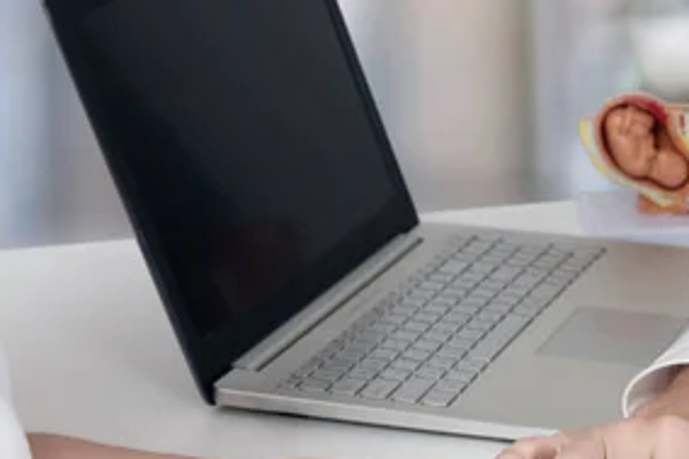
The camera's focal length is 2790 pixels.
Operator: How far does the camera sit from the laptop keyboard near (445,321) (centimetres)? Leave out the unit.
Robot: 161
